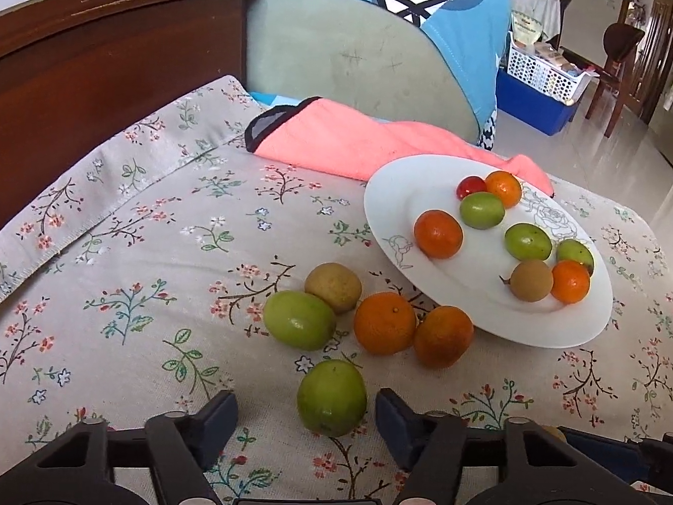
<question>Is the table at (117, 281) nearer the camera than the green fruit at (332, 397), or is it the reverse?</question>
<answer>green fruit</answer>
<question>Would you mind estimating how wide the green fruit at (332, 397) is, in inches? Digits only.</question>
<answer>1.2</answer>
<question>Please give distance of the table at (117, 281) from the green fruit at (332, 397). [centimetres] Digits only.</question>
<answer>15.2</answer>
